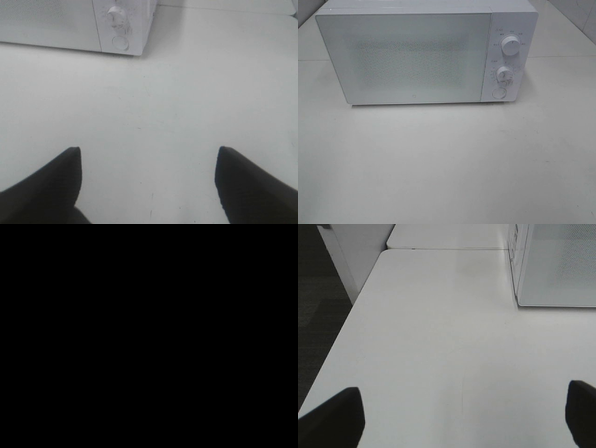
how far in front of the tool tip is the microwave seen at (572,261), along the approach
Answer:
35.6 centimeters
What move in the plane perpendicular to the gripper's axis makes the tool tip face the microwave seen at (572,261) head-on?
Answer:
right by 19.6 centimeters, up by 3.1 centimeters
